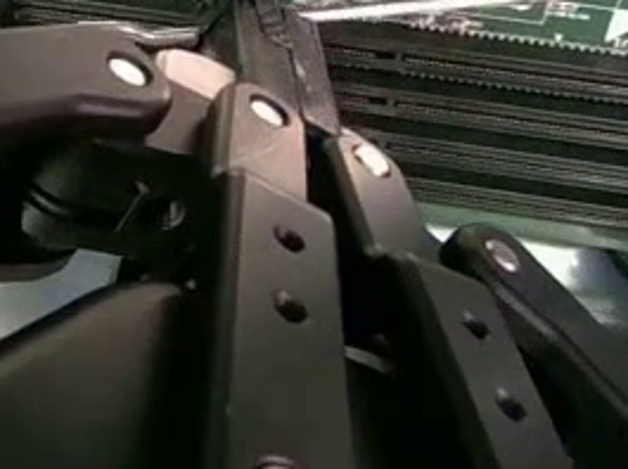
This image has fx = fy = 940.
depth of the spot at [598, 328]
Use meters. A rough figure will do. Looks like 0.12 meters.
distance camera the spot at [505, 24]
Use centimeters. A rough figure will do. Close to 16 centimeters.
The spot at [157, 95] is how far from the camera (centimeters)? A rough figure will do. The spot at [157, 95] sits about 11 centimeters away.
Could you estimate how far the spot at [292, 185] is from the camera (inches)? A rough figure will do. About 4 inches.
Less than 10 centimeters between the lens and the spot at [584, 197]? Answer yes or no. No
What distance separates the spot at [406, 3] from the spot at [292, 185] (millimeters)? That's roughly 66 millimeters.
